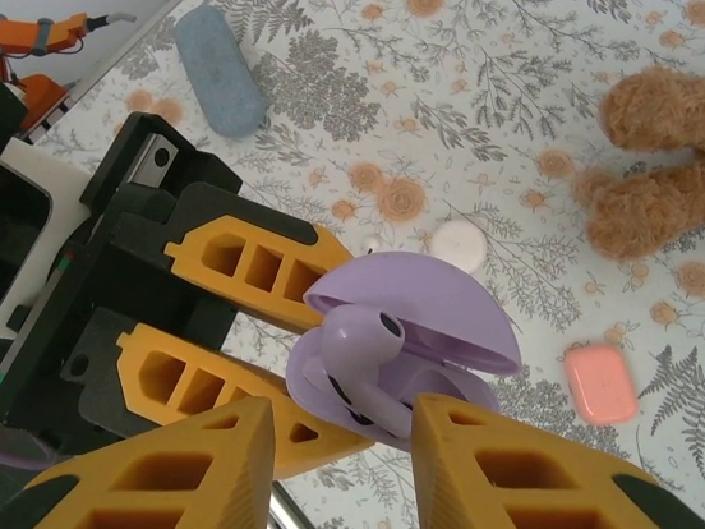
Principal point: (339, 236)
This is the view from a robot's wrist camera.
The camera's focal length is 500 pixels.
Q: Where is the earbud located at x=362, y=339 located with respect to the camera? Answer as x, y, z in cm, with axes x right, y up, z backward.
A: (0.4, -1.9, -9.4)
